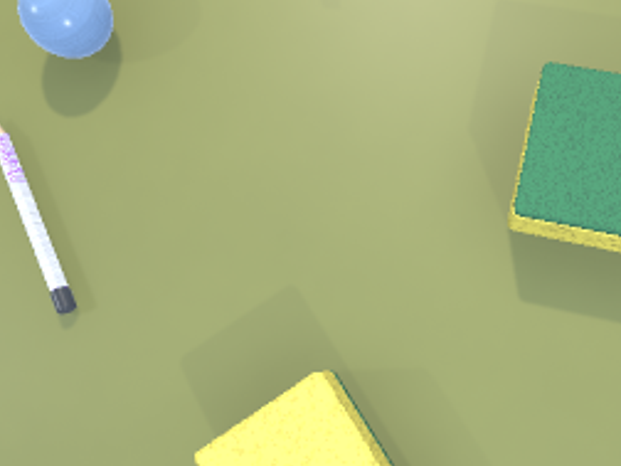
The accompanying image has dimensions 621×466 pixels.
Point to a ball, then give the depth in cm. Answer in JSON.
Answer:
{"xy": [65, 13], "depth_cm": 31.4}

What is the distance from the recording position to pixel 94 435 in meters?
0.305

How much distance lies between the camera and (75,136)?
34.3 centimetres

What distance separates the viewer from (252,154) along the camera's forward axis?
31.7 centimetres

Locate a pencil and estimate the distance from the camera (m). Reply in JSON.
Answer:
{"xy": [33, 220], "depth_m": 0.328}

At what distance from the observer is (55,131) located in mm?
346

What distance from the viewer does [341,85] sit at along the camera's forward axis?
12.35 inches

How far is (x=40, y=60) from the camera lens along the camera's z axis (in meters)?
0.358

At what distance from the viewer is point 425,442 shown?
267 millimetres
